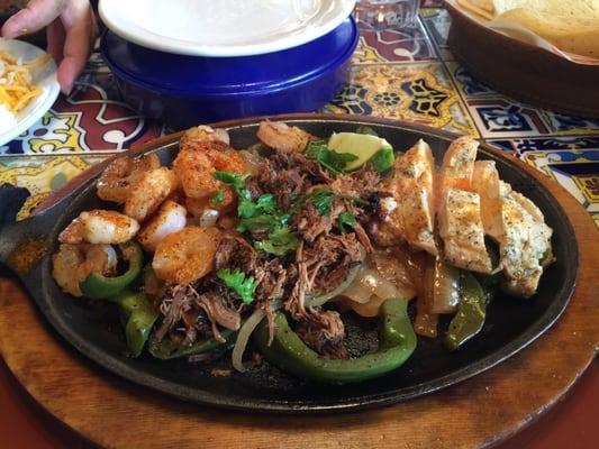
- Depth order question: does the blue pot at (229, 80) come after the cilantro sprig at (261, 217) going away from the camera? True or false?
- true
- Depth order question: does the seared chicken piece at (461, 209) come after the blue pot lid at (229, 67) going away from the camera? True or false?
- false
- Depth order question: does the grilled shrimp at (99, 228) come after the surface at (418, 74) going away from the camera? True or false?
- false
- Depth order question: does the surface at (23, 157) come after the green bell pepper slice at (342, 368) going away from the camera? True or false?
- true
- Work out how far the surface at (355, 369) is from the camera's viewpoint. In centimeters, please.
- The surface at (355, 369) sits about 44 centimeters away.
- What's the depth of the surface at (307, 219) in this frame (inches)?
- Roughly 19 inches from the viewpoint.
